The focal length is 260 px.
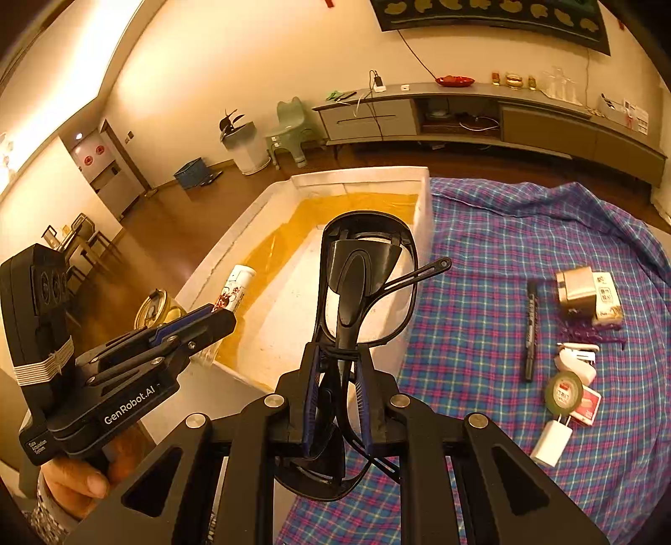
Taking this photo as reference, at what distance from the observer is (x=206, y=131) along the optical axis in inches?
89.08

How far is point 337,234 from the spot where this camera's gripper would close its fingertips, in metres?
0.063

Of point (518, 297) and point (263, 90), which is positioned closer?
point (518, 297)

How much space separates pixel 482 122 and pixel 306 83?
4.159 feet

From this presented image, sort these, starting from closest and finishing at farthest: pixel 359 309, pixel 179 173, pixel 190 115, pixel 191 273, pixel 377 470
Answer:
1. pixel 359 309
2. pixel 377 470
3. pixel 191 273
4. pixel 190 115
5. pixel 179 173

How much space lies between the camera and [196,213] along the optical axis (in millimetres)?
2127

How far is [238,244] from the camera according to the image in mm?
318

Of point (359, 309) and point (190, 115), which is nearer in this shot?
point (359, 309)

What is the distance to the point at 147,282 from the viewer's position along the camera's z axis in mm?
1716

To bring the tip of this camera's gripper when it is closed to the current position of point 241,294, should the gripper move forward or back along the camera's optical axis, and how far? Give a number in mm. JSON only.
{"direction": "forward", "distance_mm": 51}

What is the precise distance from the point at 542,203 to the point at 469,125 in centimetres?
115.6

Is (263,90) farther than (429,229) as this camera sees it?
Yes

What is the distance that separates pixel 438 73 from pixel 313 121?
1046 millimetres

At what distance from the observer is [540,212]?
31.5 centimetres

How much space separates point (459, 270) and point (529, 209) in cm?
18.8

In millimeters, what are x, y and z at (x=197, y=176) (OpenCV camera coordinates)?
(-1711, -1332, 2665)

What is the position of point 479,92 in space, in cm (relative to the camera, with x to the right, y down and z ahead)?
(73.1, -97.0, 88.0)

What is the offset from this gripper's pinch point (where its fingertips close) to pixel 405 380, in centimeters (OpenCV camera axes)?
(7.5, 6.8, 13.2)

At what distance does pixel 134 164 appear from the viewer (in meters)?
3.410

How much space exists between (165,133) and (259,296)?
3673 mm

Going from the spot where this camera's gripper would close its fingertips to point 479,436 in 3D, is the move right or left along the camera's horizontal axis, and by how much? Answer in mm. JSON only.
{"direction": "right", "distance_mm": 39}

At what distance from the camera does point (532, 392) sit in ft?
0.637

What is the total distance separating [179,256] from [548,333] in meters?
2.117

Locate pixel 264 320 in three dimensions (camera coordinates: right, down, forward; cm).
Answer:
(-10.7, 5.4, 37.5)

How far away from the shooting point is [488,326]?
0.262m

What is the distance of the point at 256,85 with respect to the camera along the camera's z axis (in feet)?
5.287

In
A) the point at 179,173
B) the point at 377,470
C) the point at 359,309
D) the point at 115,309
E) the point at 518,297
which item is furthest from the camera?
the point at 179,173
